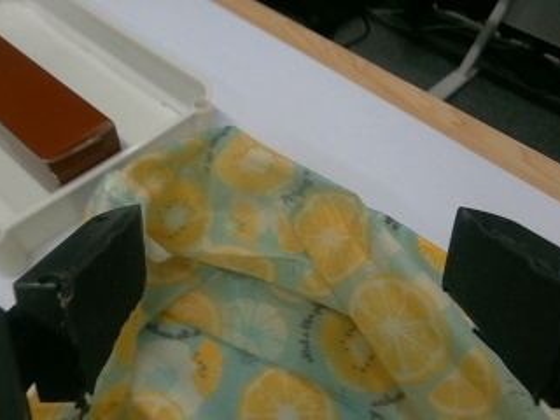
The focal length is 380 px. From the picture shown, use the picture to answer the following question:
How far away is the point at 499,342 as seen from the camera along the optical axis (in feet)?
0.26

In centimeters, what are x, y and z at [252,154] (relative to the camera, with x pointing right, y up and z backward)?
(-1.5, 3.1, -21.4)

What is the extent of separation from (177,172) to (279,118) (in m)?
0.15

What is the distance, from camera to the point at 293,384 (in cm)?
21.1

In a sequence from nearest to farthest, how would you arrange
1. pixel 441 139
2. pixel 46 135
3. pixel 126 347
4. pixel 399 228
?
1. pixel 126 347
2. pixel 46 135
3. pixel 399 228
4. pixel 441 139

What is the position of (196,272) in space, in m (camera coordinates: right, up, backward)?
(-0.052, -0.039, -0.234)

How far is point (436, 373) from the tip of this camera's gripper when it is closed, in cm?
10.7

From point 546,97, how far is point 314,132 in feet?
5.66

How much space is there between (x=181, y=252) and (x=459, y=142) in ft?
1.01

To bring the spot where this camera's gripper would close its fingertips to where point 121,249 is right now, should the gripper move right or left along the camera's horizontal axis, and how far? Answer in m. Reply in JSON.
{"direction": "left", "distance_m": 0.035}

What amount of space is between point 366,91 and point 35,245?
32.0 centimetres

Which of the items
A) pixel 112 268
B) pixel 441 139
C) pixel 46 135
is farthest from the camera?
pixel 441 139

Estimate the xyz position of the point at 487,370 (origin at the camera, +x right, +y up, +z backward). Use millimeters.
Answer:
(82, -64, -156)

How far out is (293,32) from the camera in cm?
47.5

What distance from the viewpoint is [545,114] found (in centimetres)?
155.3

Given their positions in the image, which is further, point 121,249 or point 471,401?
point 471,401

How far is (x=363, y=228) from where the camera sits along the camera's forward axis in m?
0.20

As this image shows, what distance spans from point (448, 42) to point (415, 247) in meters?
1.89

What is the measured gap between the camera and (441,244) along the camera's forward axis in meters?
0.29

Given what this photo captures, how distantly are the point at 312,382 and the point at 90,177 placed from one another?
0.585 ft

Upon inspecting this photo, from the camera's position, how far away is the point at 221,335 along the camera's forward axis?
0.22 m

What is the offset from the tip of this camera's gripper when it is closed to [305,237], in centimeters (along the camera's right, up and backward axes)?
(1.2, -0.9, -10.8)

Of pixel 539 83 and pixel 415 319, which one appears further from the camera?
pixel 539 83

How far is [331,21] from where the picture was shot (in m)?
1.78

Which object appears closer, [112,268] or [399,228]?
[112,268]

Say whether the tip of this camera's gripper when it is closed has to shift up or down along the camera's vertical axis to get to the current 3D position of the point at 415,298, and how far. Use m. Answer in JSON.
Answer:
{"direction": "down", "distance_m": 0.034}

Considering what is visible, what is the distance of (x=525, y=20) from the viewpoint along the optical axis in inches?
56.57
